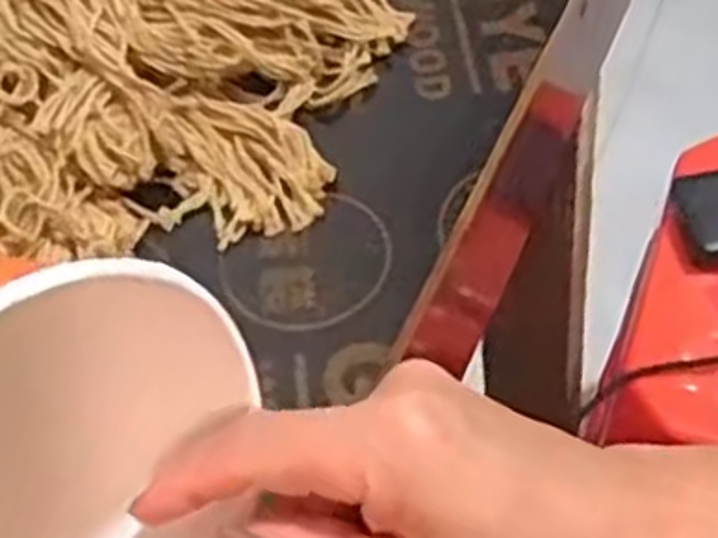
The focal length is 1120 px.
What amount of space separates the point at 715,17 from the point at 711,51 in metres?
0.050

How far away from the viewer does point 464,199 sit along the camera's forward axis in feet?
1.408

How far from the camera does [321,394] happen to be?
387 millimetres

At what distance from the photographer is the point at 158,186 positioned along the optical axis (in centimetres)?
44.0

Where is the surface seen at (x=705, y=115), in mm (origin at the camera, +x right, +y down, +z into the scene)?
(478, -211, 1511)

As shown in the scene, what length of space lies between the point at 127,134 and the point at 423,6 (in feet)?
0.478

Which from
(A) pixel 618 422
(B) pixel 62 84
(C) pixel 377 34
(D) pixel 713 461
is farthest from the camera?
(A) pixel 618 422

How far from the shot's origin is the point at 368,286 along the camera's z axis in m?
0.409

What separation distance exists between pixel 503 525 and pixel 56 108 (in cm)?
24.0

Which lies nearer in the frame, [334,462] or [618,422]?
[334,462]

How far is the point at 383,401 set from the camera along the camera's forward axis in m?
0.296

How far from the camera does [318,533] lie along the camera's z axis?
0.306 m

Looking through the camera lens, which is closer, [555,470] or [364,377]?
[555,470]

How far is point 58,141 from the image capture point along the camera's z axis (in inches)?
16.65

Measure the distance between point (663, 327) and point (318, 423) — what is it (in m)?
0.525

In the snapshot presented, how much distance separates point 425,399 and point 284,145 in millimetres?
175

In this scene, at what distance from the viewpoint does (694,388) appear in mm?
748

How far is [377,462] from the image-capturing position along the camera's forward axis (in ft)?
0.942

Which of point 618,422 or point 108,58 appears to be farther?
point 618,422

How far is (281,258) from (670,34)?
129.1cm

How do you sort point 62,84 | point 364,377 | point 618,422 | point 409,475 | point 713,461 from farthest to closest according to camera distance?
point 618,422
point 62,84
point 364,377
point 713,461
point 409,475

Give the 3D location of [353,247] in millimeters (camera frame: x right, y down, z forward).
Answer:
(-2, -8, 422)

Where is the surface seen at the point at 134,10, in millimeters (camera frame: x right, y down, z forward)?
(-88, -102, 447)
